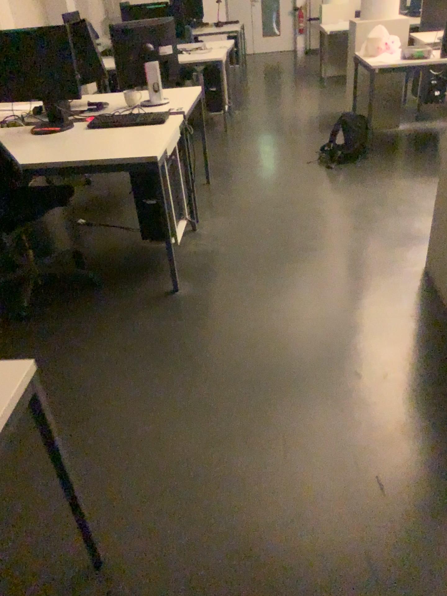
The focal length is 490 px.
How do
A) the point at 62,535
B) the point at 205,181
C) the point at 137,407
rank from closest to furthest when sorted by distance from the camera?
the point at 62,535, the point at 137,407, the point at 205,181

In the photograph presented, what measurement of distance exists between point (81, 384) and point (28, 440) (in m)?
0.35

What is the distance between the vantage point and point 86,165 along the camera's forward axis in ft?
7.62

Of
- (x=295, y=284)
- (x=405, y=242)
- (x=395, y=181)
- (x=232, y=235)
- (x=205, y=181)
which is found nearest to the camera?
(x=295, y=284)

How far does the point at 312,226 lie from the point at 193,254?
31.5 inches

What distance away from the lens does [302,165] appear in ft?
13.7

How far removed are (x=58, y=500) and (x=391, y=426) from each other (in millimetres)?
1157

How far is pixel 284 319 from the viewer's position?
234 cm

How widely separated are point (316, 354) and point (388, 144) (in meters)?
3.08

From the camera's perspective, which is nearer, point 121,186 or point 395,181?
point 395,181

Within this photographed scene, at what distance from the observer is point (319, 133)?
4.99 m

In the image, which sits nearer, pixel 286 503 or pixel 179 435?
pixel 286 503

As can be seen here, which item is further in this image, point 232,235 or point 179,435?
point 232,235

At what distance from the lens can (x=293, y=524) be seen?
4.76 ft

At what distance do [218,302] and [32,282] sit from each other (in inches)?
43.1

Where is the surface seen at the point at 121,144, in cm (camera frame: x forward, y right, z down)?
(251, -52, -75)

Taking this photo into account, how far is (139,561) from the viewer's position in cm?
139

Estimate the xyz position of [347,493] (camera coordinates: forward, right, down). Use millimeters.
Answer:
(1518, 385, 626)

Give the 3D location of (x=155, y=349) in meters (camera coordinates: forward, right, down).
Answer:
(2.22, -0.30, 0.26)

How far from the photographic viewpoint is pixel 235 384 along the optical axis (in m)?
1.98

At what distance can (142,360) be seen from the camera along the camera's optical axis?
2156mm

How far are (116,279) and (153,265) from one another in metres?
0.25

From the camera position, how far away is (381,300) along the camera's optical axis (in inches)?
94.3
